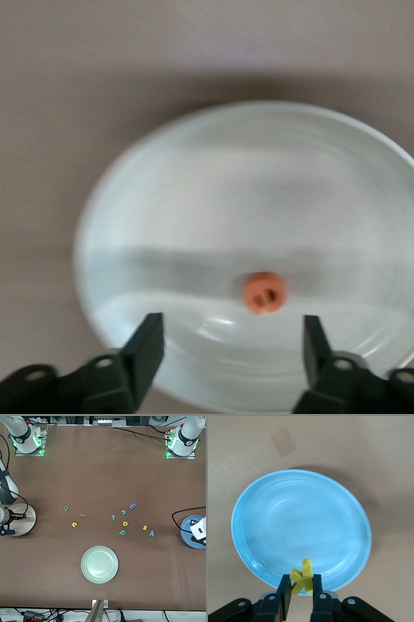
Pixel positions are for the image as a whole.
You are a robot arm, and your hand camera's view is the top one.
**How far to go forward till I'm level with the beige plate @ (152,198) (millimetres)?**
22 mm

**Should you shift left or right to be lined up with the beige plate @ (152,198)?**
left

